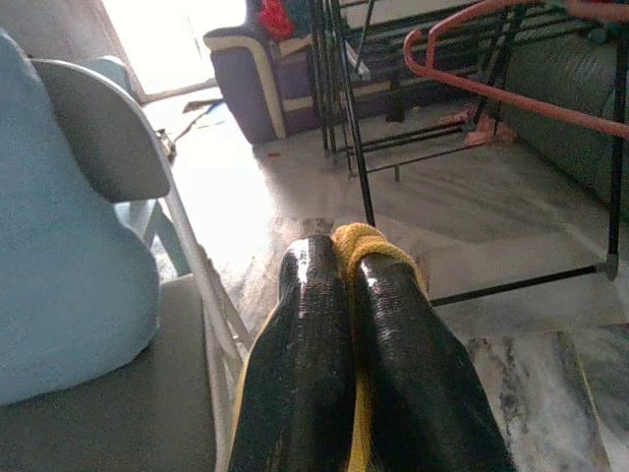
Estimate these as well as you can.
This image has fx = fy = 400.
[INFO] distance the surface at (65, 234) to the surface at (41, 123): 11.7 cm.
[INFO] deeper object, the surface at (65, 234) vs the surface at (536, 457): The surface at (536, 457).
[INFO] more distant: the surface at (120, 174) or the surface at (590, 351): The surface at (590, 351).
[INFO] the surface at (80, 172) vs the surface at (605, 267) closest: The surface at (80, 172).
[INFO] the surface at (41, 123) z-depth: 40.8 cm.
